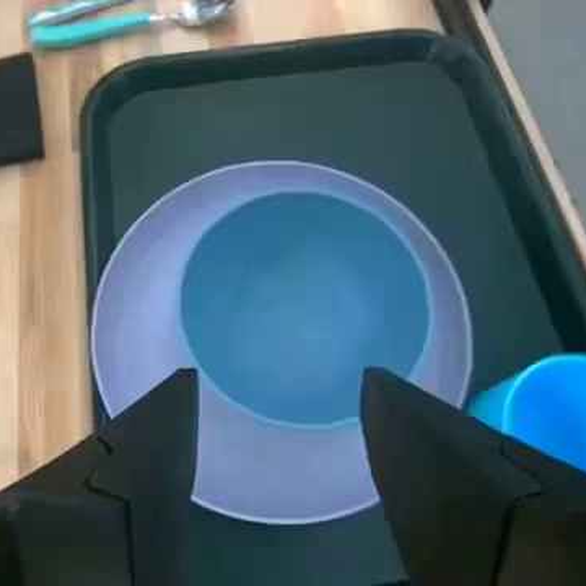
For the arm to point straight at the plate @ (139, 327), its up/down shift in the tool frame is 0.096 metres down.
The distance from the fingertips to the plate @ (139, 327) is 0.275 metres.
